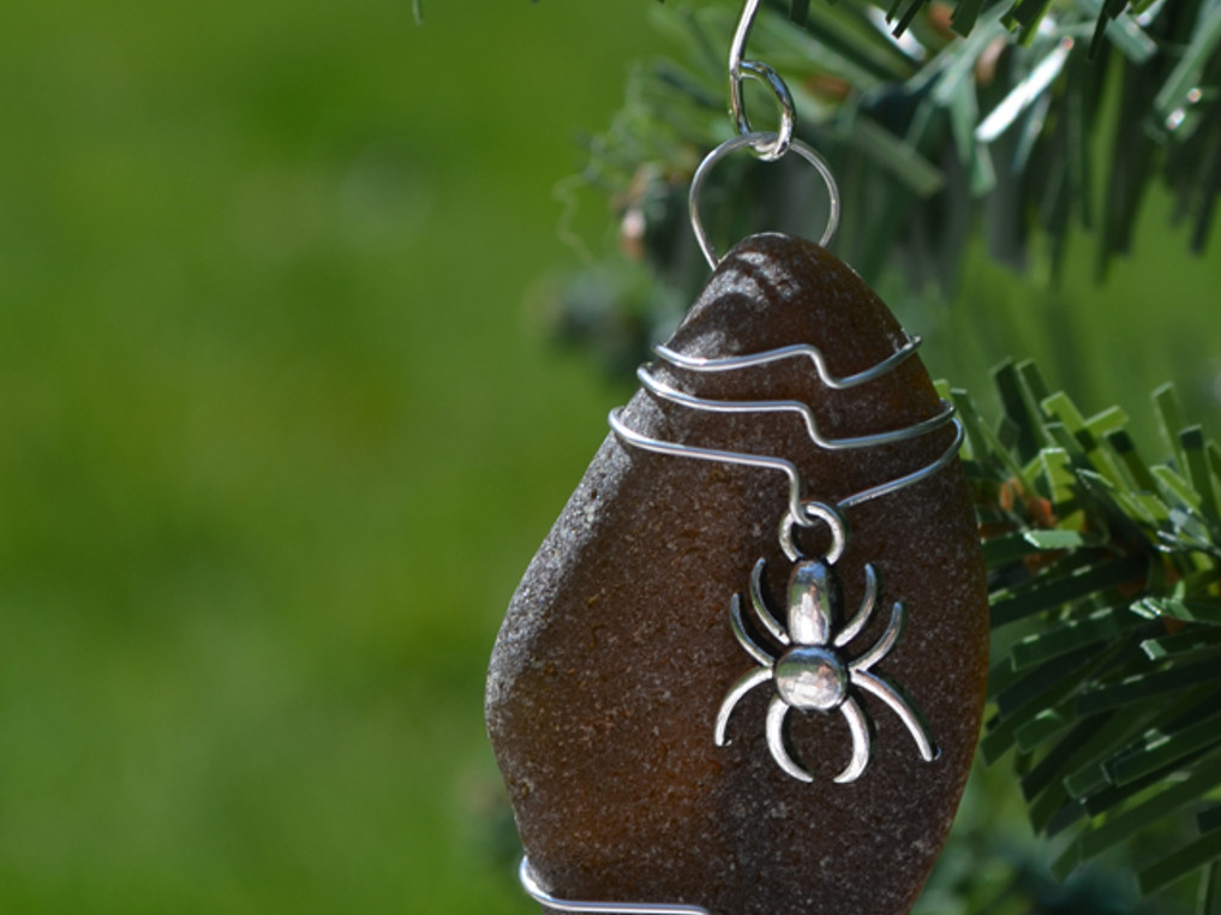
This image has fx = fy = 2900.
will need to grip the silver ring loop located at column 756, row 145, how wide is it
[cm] 1.0 centimeters
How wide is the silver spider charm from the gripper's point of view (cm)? 1.6 centimeters
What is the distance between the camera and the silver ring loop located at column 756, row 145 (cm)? 20.8 centimeters
